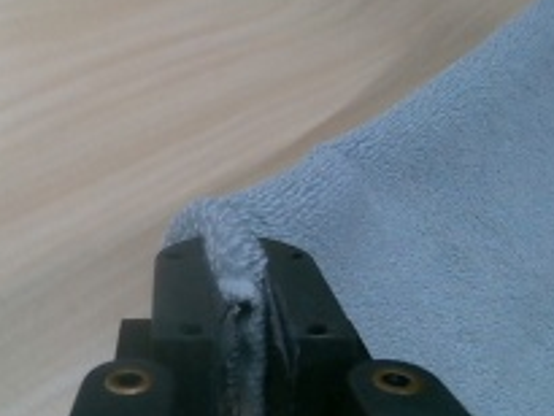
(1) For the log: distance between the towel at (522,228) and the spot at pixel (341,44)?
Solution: 15.2 centimetres
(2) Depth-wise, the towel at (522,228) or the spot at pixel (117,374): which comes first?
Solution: the spot at pixel (117,374)
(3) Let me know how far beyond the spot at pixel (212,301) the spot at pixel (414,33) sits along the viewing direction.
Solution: 30.5 centimetres
